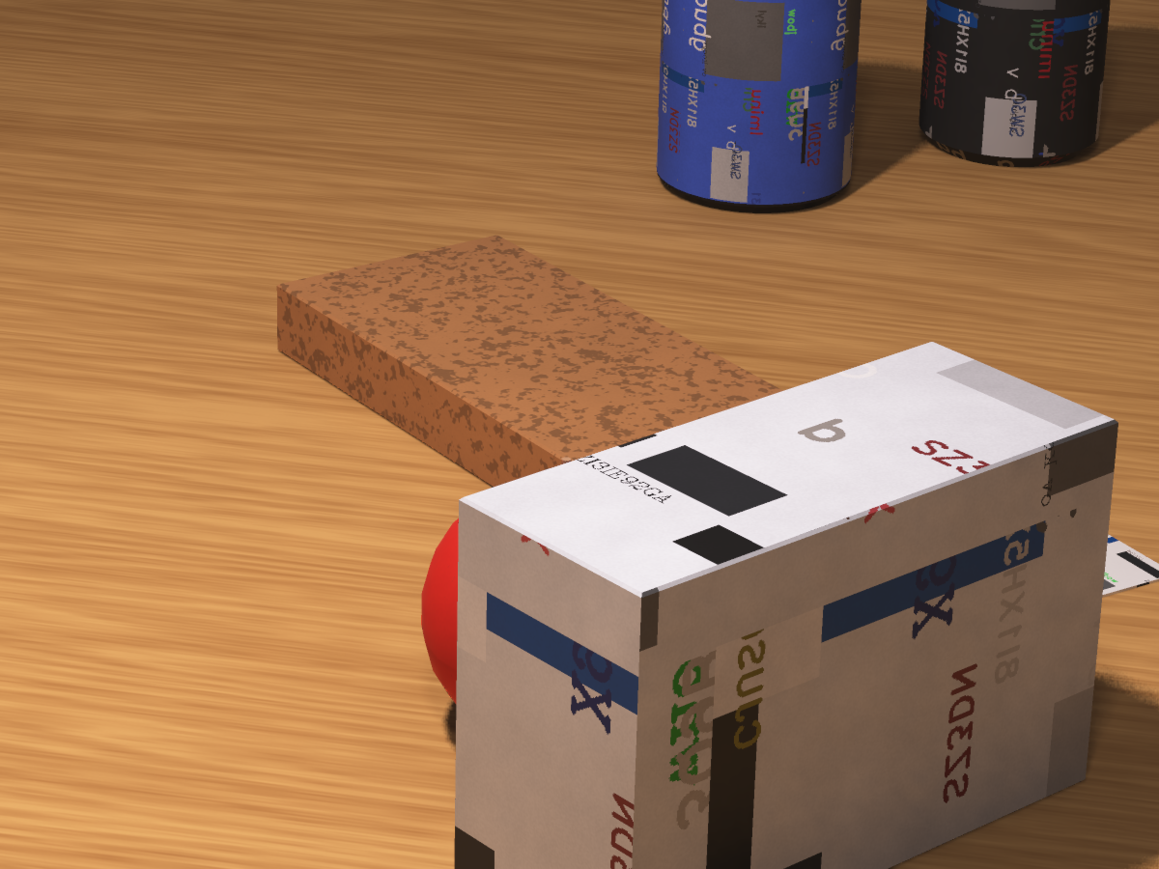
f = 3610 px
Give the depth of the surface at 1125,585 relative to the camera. 3.5 feet
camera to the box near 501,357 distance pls 3.8 feet
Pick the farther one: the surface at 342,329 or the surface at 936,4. the surface at 936,4
